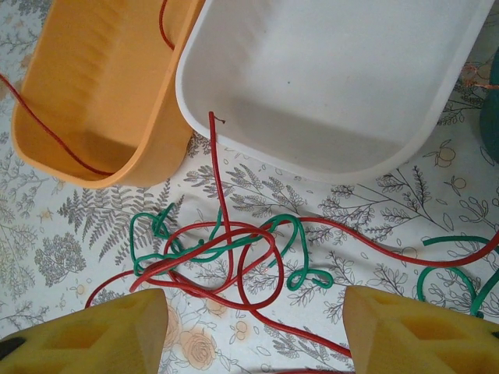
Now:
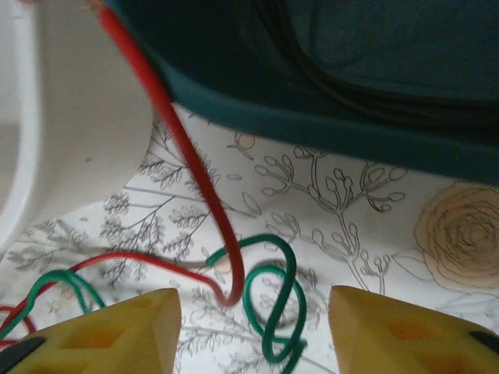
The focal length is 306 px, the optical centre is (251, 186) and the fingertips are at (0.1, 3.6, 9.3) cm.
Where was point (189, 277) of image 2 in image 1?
[379, 255]
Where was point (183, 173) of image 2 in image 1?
[404, 187]
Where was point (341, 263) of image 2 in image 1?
out of view
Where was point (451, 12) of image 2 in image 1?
out of view
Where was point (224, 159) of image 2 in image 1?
[438, 189]
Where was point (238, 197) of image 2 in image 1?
[440, 215]
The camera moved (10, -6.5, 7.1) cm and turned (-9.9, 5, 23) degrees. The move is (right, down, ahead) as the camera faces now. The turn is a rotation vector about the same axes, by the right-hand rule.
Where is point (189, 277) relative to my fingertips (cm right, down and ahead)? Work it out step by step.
Match in image 1: (379, 255)
Lens distortion: small
Without the rotation = (379, 255) rotated by (9.9, -5, -23) degrees = (354, 153)
Disparity in x = 354 - 189 = 165 px
Pixels from centre = 354 - 251 = 103 px
Depth = (focal length * move right - pixels from centre * move ahead) / disparity = (306 * 10 - 103 * 7.1) / 165 = (3060 - 731.3) / 165 = 2328.7 / 165 = 14.1 cm
Right of the camera = (x - centre x) * depth / focal length = (189 - 251) * 14.1 / 306 = -2.9 cm
Down from the camera = (y - centre y) * depth / focal length = (277 - 186) * 14.1 / 306 = 4.2 cm
From the fingertips = (right, down, depth) - fingertips = (-2.9, 4.2, 14.1) - (0.1, 3.6, 9.3) = (-3.0, 0.6, 4.8) cm
Would the fingertips close on that exact spot? no
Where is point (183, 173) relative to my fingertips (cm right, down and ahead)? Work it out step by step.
Match in image 1: (404, 187)
Lens distortion: small
Without the rotation = (404, 187) rotated by (9.9, -5, -23) degrees = (355, 81)
Disparity in x = 355 - 183 = 172 px
Pixels from centre = 355 - 251 = 104 px
Depth = (focal length * move right - pixels from centre * move ahead) / disparity = (306 * 10 - 104 * 7.1) / 172 = (3060 - 738.4) / 172 = 2321.6 / 172 = 13.5 cm
Right of the camera = (x - centre x) * depth / focal length = (183 - 251) * 13.5 / 306 = -3.0 cm
Down from the camera = (y - centre y) * depth / focal length = (173 - 186) * 13.5 / 306 = -0.6 cm
From the fingertips = (right, down, depth) - fingertips = (-3.0, -0.6, 13.5) - (0.1, 3.6, 9.3) = (-3.1, -4.2, 4.2) cm
Would the fingertips close on that exact spot? no
